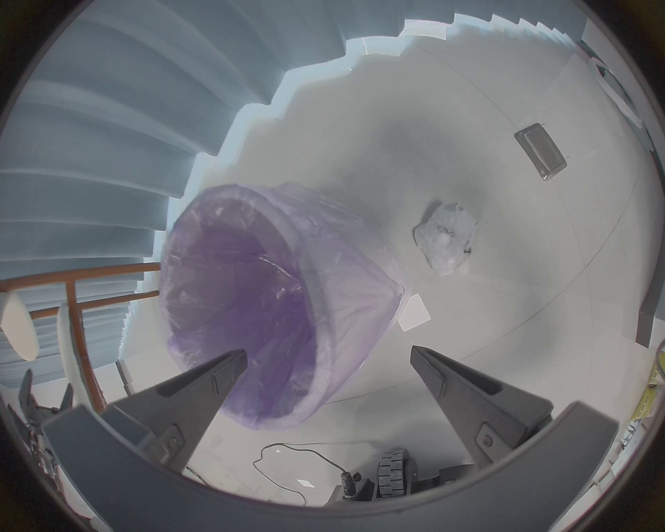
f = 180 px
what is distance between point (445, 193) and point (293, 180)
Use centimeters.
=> About 30.5 cm
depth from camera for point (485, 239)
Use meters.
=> About 0.258 m
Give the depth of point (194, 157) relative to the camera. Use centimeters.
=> About 43.8 cm
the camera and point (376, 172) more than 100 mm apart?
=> Yes
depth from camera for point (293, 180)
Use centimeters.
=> About 36.3 cm
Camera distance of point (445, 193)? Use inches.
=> About 11.0 in
